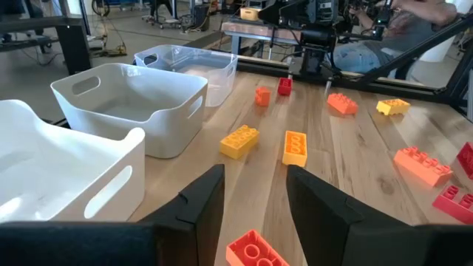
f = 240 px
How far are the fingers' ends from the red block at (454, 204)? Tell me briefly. My estimate: 11.9 inches.
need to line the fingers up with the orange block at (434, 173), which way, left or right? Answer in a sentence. I'm going with right.
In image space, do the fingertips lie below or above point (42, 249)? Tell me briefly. The fingertips appear above point (42, 249) in the photo.
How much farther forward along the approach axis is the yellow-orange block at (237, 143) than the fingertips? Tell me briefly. The yellow-orange block at (237, 143): 8.9 inches.
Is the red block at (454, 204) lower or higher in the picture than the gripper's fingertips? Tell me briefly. In the picture, the red block at (454, 204) appears lower than the gripper's fingertips.
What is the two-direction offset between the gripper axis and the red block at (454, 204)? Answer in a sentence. The gripper should go 9.6 inches right and 4.6 inches down.
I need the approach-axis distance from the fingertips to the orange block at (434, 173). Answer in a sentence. I'd say 7.6 inches.
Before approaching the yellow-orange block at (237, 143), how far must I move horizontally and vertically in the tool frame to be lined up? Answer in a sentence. Move 0.5 inches left and 2.9 inches down.
